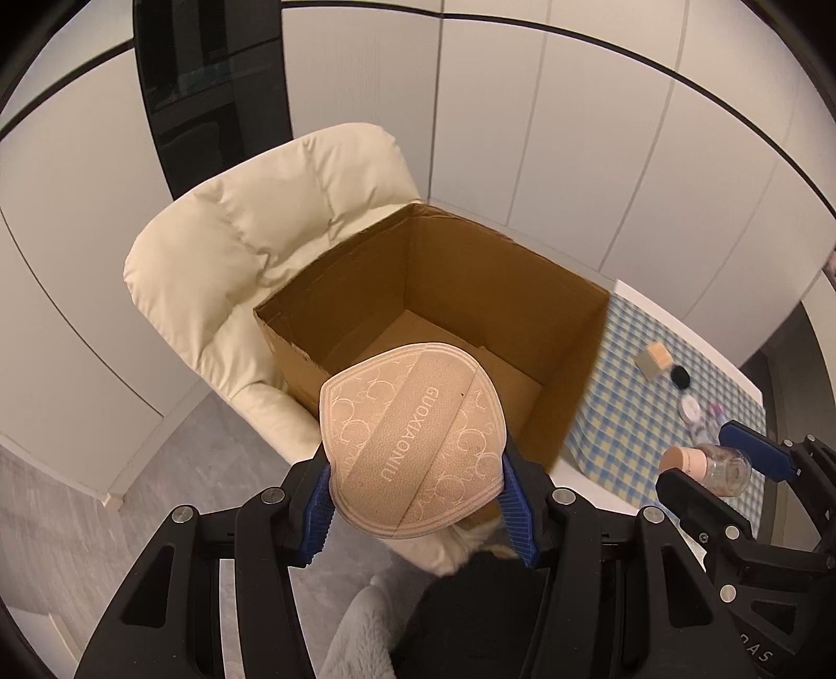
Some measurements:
| the beige oval pouch camera distance | 10.7 centimetres |
| the cardboard box near (425, 274) to the beige oval pouch near (413, 423) straight line | 43.3 centimetres |
| object width the beige oval pouch | 6.1 centimetres |
| camera depth of the cardboard box | 51.3 centimetres |
